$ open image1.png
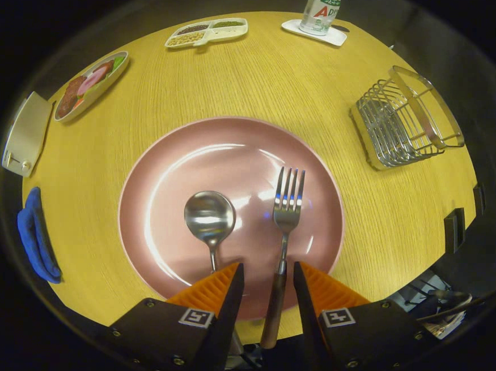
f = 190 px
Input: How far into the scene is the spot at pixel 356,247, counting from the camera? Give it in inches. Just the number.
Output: 6.3
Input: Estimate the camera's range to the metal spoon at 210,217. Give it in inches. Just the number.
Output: 6.0
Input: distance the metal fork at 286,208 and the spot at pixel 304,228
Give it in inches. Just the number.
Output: 1.1
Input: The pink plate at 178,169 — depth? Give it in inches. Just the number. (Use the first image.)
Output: 6.5
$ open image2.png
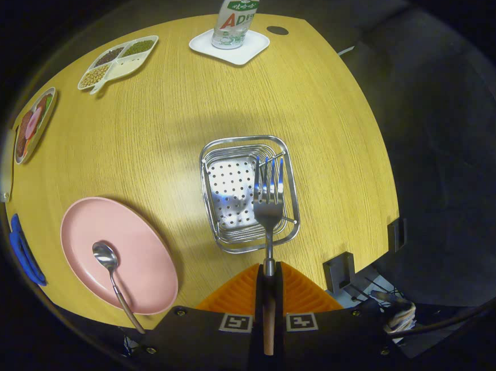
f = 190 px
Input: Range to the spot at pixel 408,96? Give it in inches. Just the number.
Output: 13.9
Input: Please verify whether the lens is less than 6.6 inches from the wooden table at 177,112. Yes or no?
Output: No
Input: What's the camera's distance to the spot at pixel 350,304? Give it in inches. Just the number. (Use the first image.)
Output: 2.6
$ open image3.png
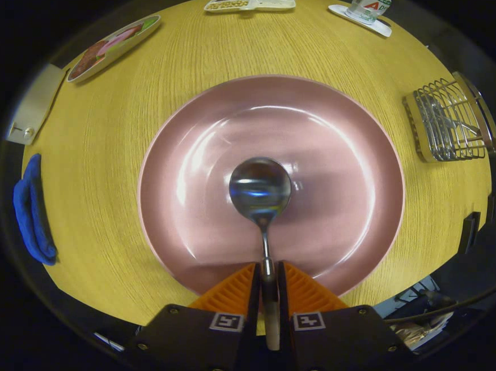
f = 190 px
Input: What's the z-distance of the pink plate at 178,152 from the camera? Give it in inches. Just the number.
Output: 5.1
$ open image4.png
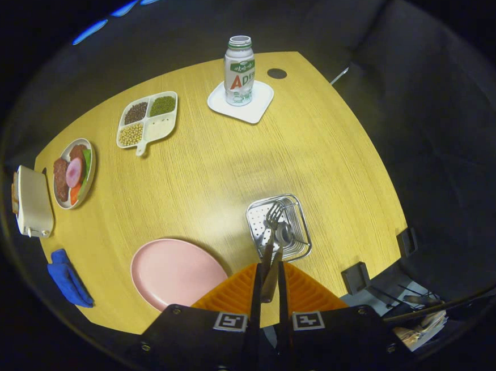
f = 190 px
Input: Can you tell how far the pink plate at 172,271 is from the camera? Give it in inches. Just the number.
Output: 11.7
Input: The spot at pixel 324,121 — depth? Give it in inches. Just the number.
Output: 16.3
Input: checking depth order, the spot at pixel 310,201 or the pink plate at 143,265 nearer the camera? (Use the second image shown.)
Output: pink plate at 143,265
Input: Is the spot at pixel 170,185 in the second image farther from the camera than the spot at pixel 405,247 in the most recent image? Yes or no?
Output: No
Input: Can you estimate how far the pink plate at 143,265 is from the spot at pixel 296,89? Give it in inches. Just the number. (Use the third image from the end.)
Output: 16.2
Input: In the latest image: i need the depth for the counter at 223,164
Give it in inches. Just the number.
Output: 14.5
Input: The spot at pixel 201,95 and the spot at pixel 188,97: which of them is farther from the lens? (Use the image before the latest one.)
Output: spot at pixel 188,97
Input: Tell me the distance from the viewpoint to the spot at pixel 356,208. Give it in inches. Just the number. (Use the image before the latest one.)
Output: 5.3
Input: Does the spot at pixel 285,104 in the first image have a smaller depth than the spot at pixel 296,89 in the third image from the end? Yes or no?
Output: Yes
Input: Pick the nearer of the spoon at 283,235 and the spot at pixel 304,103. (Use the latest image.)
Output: spoon at 283,235
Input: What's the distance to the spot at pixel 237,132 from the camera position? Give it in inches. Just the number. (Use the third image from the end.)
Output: 10.3
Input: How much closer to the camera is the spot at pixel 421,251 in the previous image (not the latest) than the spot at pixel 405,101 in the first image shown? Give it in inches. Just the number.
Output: 3.0
